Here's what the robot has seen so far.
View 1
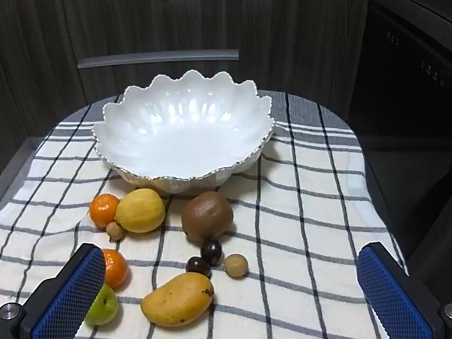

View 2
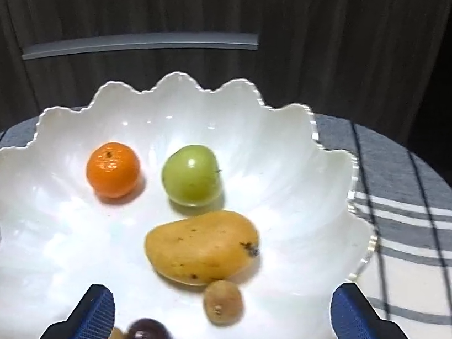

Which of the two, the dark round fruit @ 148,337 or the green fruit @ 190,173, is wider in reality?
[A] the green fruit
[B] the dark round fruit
A
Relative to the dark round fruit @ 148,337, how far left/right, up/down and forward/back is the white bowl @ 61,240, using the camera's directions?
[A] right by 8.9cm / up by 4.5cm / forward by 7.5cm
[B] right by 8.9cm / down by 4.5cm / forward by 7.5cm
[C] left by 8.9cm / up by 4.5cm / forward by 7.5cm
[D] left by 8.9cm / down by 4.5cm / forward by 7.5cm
C
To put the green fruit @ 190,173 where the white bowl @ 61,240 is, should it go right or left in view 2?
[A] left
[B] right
A
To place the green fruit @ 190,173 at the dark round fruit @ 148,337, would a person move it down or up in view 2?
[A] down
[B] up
A
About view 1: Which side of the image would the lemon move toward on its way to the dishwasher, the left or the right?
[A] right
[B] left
A
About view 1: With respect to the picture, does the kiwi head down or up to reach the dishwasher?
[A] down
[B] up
B
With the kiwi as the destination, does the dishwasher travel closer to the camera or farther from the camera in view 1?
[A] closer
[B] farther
A
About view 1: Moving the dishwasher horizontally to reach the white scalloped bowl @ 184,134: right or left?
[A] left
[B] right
A
